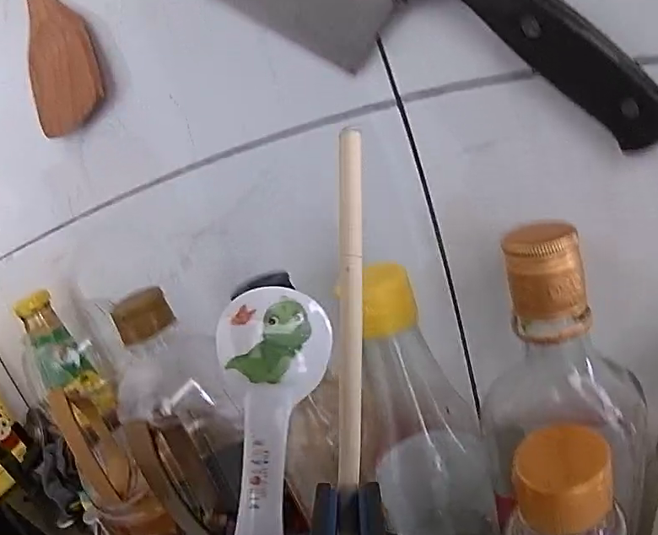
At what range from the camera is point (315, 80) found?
0.794 ft

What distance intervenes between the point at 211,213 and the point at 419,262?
13.6cm

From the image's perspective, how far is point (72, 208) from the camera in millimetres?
402

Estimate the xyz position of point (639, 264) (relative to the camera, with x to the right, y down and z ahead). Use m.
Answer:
(0.131, -0.007, 0.194)

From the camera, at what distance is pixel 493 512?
0.764 feet

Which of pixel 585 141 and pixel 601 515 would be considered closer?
pixel 601 515

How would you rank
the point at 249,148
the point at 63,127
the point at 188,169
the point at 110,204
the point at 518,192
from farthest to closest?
1. the point at 110,204
2. the point at 63,127
3. the point at 188,169
4. the point at 249,148
5. the point at 518,192

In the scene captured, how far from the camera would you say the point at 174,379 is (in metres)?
0.286

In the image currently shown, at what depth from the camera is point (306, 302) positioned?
0.134 m

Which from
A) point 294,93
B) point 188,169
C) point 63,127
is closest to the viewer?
point 294,93

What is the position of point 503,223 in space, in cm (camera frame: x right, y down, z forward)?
(7.7, -2.2, 22.4)

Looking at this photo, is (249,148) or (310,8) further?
(249,148)

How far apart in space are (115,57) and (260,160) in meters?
0.132

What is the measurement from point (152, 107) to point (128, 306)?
0.126 metres

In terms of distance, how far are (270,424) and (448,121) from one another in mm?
151

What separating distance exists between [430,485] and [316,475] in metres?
0.069

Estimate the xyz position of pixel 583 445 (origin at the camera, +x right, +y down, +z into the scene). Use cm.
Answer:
(8.4, 5.5, 14.8)

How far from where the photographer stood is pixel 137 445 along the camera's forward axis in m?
0.267

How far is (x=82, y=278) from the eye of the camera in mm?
442

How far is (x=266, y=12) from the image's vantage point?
0.232 m

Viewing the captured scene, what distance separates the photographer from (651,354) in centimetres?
20.3

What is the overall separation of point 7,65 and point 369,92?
0.344 meters

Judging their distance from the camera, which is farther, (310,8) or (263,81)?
(263,81)
